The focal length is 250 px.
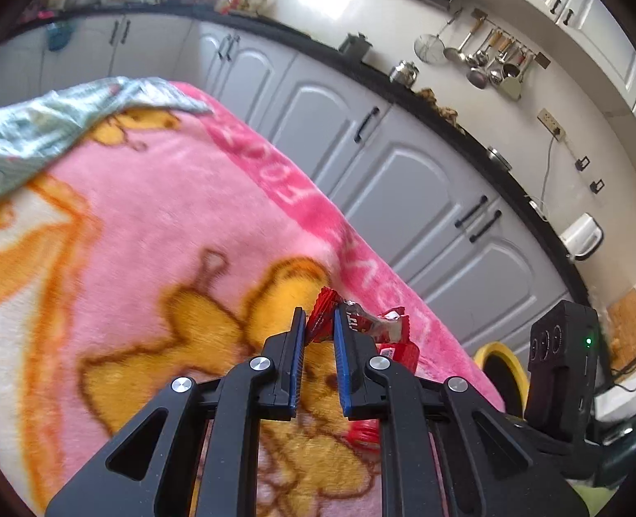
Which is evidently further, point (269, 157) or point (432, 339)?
point (269, 157)

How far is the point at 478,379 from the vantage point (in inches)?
9.38

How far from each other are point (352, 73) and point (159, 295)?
780 mm

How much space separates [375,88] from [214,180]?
620mm

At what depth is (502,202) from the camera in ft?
1.81

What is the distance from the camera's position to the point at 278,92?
0.78 meters

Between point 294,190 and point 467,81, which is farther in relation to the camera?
point 467,81

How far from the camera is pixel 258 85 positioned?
80.8 centimetres

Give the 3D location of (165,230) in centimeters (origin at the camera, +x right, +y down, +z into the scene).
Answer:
(-12.0, -2.2, 17.3)

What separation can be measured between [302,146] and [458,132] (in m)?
0.52

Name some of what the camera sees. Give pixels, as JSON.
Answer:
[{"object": "wrapper", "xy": [359, 323]}]

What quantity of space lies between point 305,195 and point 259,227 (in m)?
0.08

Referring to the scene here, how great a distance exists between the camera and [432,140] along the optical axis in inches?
23.53

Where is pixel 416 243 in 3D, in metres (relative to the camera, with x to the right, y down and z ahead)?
(0.309, -0.047, 0.753)

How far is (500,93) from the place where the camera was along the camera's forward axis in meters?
0.75

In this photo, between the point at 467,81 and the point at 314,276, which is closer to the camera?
the point at 314,276

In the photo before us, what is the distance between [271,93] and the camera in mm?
798

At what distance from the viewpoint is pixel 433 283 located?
0.77 m
